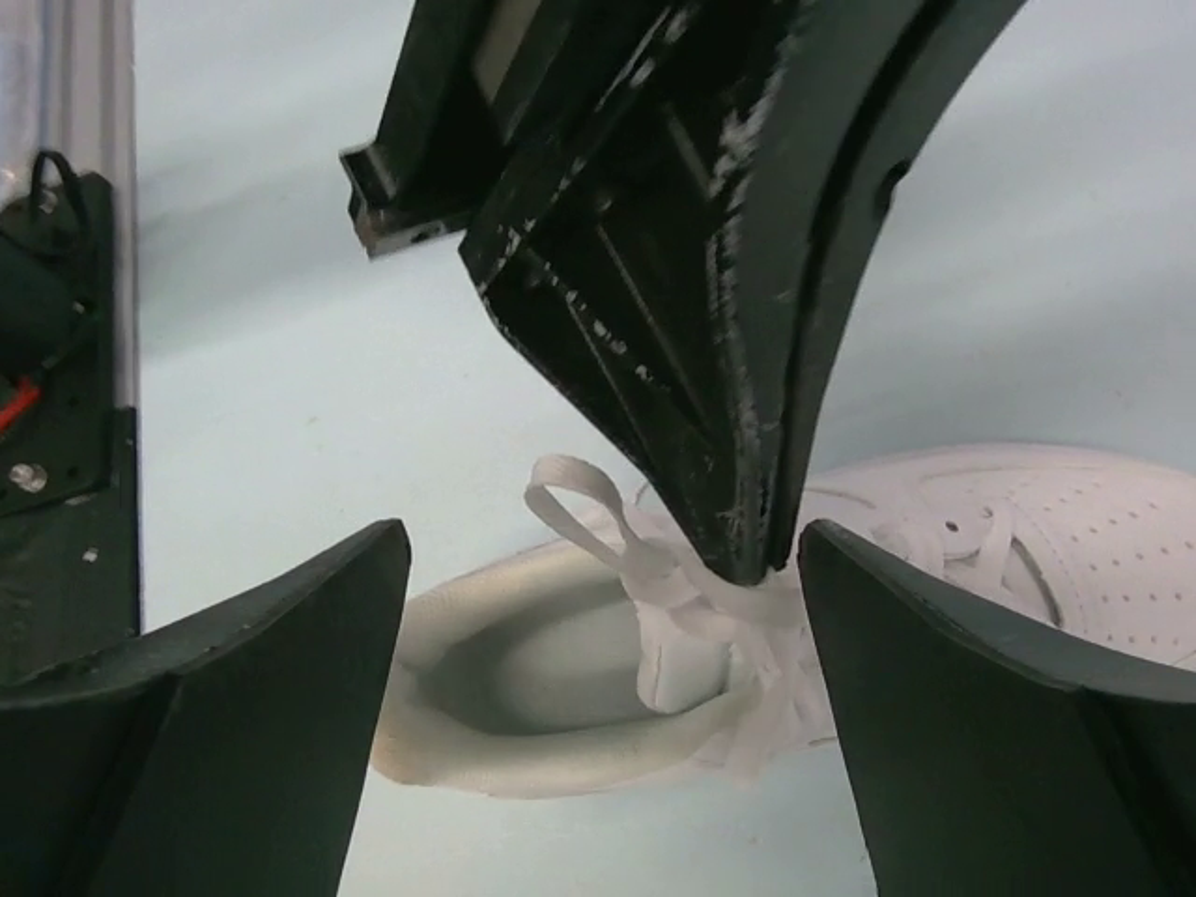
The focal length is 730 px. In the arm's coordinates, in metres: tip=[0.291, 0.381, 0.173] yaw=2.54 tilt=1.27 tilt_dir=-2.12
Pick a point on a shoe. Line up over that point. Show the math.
Shoe: pixel (587, 664)
Going straight down, the gripper lands at: (668, 634)
Error right in the picture ≈ -0.026 m
Error up in the picture ≈ -0.013 m
Picture right, in the arm's axes = (cos(yaw), sin(yaw)) = (cos(2.54), sin(2.54)) = (-0.824, 0.566)
Picture up, in the arm's axes = (-sin(yaw), cos(yaw)) = (-0.566, -0.824)
Move = error right × picture right + error up × picture up = -0.026 × (-0.824, 0.566) + (-0.013) × (-0.566, -0.824) = (0.029, -0.004) m
Target = tip + move = (0.291, 0.381) + (0.029, -0.004) = (0.320, 0.377) m
Length of the move = √(0.029² + (-0.004)²) = 0.029 m
Already lined up (within 0.02 m)? 0.029 ≥ 0.02, so no
